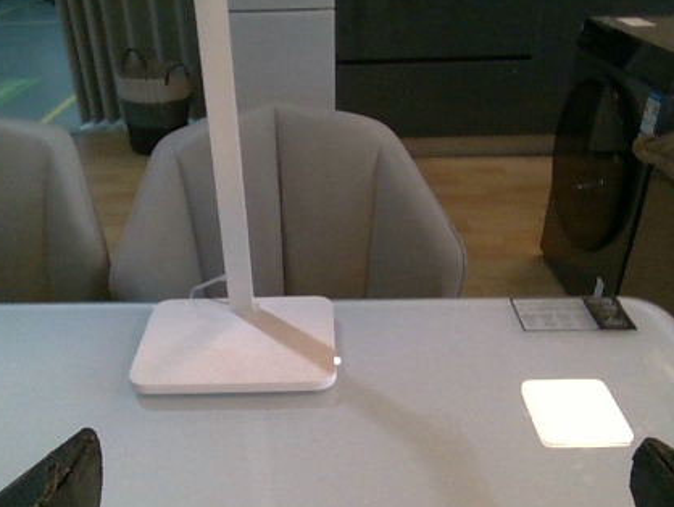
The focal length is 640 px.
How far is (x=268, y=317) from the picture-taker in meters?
0.783

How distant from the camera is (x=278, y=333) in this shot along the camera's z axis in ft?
2.475

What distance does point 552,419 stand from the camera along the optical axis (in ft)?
2.143

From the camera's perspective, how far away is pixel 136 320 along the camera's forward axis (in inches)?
32.42

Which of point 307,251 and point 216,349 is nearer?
point 216,349

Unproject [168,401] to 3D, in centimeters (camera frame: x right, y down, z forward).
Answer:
(-18.3, 16.0, 67.8)

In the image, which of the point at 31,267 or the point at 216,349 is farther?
the point at 31,267

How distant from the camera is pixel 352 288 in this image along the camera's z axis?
3.444 ft

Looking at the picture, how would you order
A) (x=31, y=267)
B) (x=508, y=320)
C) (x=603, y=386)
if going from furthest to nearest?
(x=31, y=267)
(x=508, y=320)
(x=603, y=386)

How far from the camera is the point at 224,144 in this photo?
673mm

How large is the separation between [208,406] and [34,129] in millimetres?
560

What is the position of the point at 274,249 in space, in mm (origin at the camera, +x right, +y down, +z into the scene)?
(-102, -5, 1049)

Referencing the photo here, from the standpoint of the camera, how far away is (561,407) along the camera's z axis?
671 millimetres

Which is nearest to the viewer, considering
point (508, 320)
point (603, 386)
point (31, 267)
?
point (603, 386)

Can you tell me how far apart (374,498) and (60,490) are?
52.0 centimetres

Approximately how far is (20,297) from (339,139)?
564mm

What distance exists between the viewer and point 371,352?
75.8 cm

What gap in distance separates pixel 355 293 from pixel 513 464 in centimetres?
49.4

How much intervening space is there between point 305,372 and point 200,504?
188 millimetres

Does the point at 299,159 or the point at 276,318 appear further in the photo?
the point at 299,159

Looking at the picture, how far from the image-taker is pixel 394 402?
676 mm

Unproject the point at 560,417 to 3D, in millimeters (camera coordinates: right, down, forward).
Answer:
(230, 169, 656)
